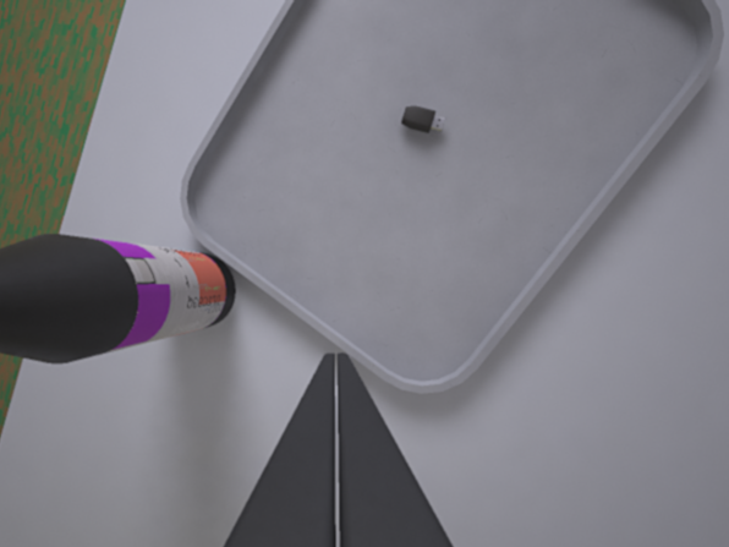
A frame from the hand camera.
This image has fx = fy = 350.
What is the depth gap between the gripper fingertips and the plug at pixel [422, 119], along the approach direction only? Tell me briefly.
Around 122 mm forward.

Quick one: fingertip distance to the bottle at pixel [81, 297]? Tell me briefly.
My estimate: 100 mm.

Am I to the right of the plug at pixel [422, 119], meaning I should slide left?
no

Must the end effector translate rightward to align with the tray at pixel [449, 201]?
yes

